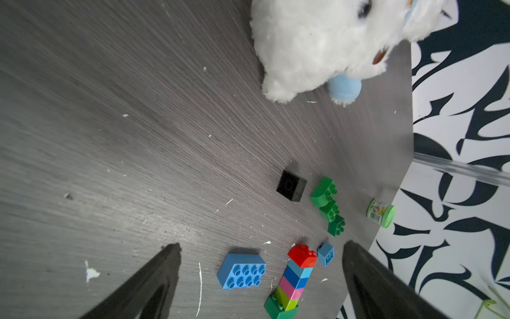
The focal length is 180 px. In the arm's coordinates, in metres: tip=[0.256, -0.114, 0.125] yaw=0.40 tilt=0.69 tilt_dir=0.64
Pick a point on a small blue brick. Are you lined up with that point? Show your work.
Small blue brick: pixel (241, 271)
Where the gripper would land if lowered straight down: (190, 179)
Gap right in the image ~ 0.044 m
Gap up in the image ~ -0.130 m
Image right, in the arm's axes = (cos(yaw), sin(yaw)) = (cos(0.40), sin(0.40)) = (0.921, 0.389)
Image up, in the arm's axes = (-sin(yaw), cos(yaw)) = (-0.389, 0.921)
Move = gap right * image right + gap up * image up = 0.044 * (0.921, 0.389) + (-0.130) * (-0.389, 0.921) = (0.091, -0.103) m
Target = tip + move = (0.256, -0.114) + (0.091, -0.103) = (0.347, -0.217) m
Length of the move = sqrt(0.091**2 + (-0.103)**2) = 0.137 m
Lined up (within 0.02 m)? 0.137 >= 0.02, so no
